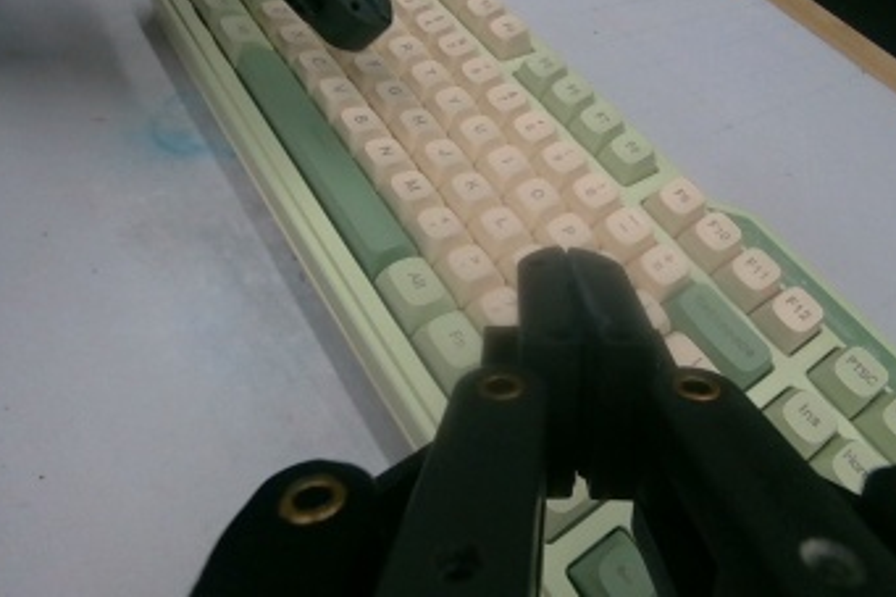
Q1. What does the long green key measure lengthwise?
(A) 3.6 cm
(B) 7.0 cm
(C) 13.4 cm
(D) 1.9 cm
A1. (A) 3.6 cm

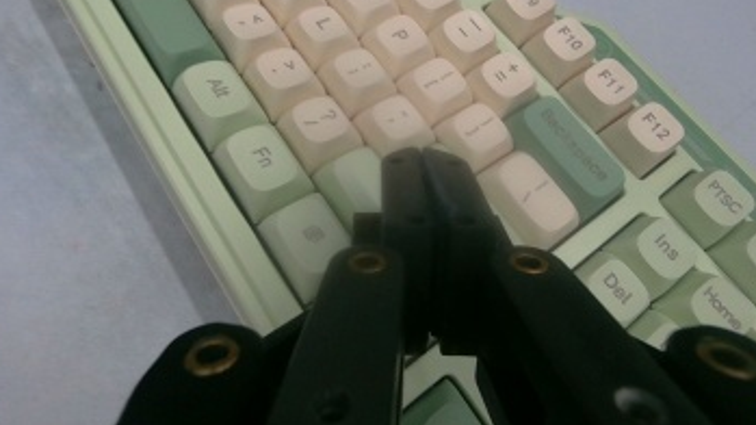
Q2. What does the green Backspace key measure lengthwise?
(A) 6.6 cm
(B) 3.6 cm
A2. (B) 3.6 cm

